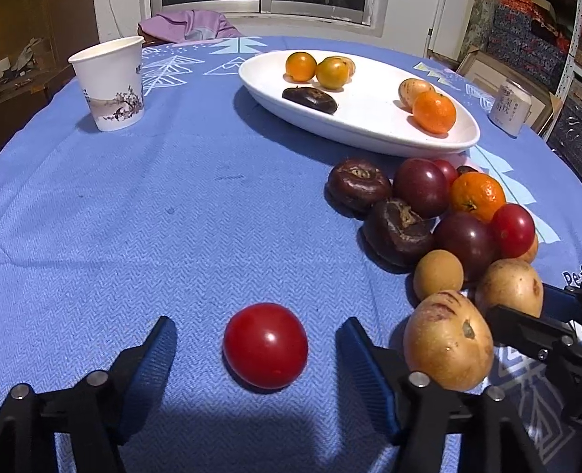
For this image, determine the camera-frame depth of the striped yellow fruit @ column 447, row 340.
~9.3 cm
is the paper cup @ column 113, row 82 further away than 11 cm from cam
yes
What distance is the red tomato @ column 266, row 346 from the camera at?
~9.1 cm
